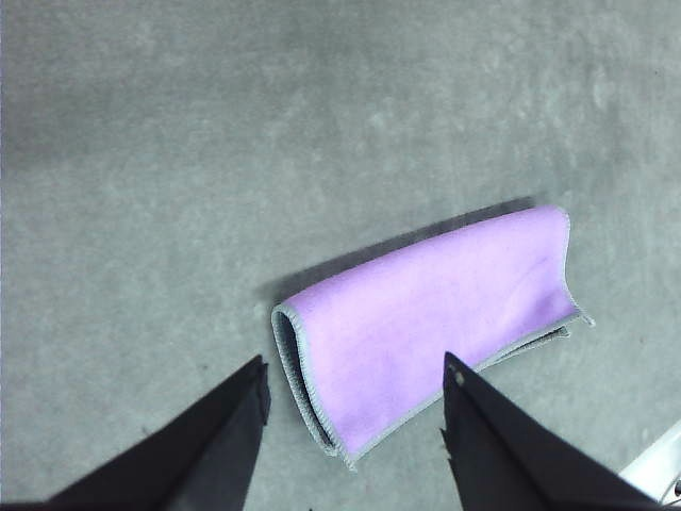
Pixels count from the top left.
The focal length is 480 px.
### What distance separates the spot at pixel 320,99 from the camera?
30.2 cm

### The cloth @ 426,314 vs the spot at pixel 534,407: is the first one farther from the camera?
no

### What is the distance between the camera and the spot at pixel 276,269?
29.2 cm

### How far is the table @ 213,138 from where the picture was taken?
26.9 cm

